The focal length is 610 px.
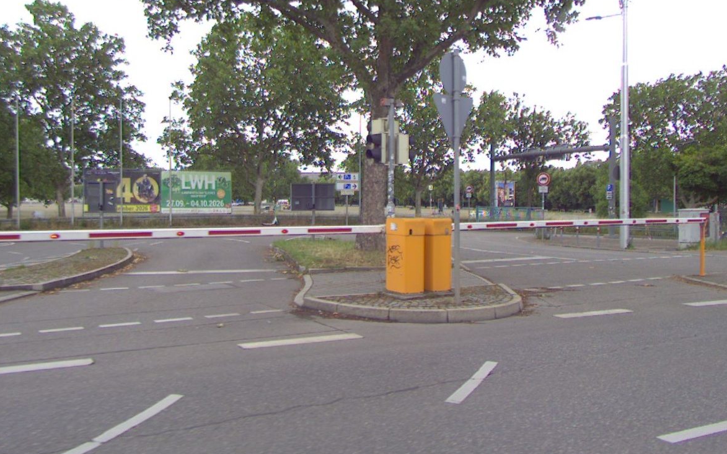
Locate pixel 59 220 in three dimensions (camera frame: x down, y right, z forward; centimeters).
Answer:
(-35, -1963, 3779)

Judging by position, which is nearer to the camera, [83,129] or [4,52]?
[4,52]

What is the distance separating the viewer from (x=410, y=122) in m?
43.8

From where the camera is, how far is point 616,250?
20.8 metres

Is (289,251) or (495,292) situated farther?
(289,251)

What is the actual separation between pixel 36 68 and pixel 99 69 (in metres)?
6.81

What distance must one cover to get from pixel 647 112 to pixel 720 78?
6382 millimetres

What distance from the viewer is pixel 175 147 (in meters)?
42.0

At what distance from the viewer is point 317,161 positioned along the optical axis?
4585cm

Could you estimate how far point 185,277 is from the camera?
39.0ft

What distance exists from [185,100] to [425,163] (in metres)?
19.8

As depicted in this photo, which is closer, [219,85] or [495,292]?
[495,292]

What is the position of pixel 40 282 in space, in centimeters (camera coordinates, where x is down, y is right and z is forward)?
(94, -563, 1022)

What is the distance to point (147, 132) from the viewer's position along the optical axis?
43933mm

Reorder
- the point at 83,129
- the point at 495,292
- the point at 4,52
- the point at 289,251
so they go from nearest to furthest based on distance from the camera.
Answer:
the point at 495,292 < the point at 289,251 < the point at 4,52 < the point at 83,129

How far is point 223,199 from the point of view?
141ft

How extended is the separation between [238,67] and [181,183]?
8.67 m

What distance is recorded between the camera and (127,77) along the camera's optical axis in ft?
132

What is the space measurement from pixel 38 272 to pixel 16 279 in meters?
0.96

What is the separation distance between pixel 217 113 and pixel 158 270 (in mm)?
27064

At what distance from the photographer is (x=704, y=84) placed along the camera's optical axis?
198ft

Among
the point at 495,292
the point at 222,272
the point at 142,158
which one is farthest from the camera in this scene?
the point at 142,158

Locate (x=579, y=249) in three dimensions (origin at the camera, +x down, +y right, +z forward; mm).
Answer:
(703, 6969, 20632)
